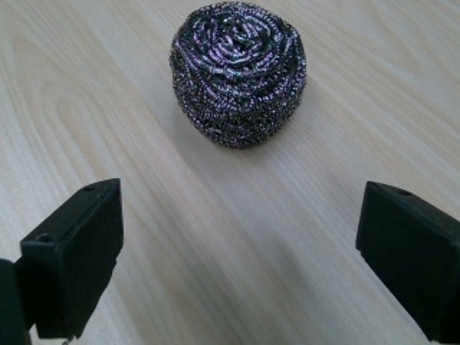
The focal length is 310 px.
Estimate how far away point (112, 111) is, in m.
0.16
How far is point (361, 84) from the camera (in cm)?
16.5
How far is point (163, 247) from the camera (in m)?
0.13
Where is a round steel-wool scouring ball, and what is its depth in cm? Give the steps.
Pixel: (237, 53)
Edges: (179, 30), (292, 112)
Size in the image = √((292 - 179)² + (112 - 30)²) = 140 px
True size ≈ 5.8 cm
Distance from the camera = focal length · true size / size in the image = 310 · 5.8 / 140 = 12.8 cm
